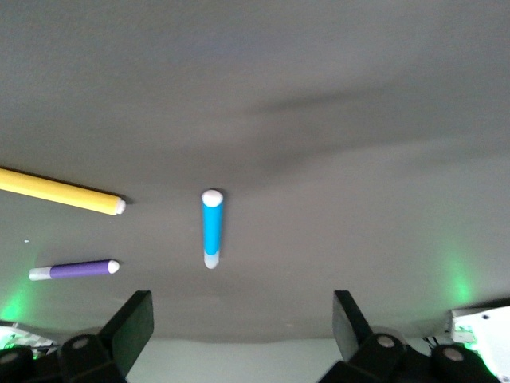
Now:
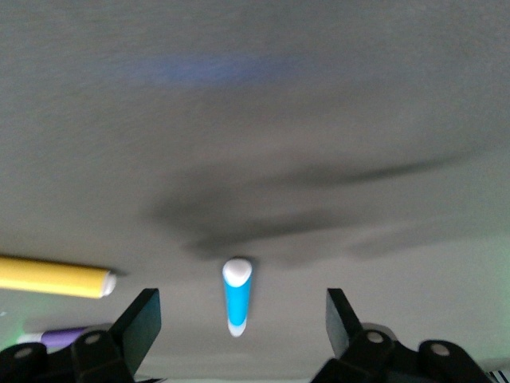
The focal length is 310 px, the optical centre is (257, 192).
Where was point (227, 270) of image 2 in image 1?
[205, 195]
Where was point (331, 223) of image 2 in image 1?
[273, 162]
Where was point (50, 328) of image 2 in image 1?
[59, 262]
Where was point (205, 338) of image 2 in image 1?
[185, 281]
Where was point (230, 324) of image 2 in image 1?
[206, 254]
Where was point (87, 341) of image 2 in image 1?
on the gripper
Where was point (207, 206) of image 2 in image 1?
[195, 142]
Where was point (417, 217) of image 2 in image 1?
[328, 160]
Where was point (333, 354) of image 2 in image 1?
[292, 308]
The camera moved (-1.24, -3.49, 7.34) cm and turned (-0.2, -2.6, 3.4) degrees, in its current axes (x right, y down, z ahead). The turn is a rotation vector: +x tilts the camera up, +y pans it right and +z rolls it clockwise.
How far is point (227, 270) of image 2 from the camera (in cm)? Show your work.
In image 1: (205, 195)
Lens distortion: small
Corrected for the turn = (205, 195) rotated by (0.2, 2.6, -3.4) degrees = (220, 197)
Disparity in y = 197 - 270 = -73 px
Pixels from centre = 197 - 192 = 5 px
Depth = (focal length · move down - pixels from centre · move ahead) / disparity = (310 · (-3.49) - 5 · 7.34) / (-73) = (-1081.9 - 36.7) / (-73) = -1118.6 / (-73) = 15.3 cm
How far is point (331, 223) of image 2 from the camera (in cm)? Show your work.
In image 1: (273, 162)
Lens distortion: small
Corrected for the turn = (273, 162) rotated by (0.2, 2.6, -3.4) degrees = (285, 159)
Disparity in y = 159 - 223 = -64 px
Pixels from centre = 159 - 192 = -33 px
Depth = (focal length · move down - pixels from centre · move ahead) / disparity = (310 · (-3.49) - (-33) · 7.34) / (-64) = (-1081.9 - (-242.22)) / (-64) = -839.68 / (-64) = 13.1 cm
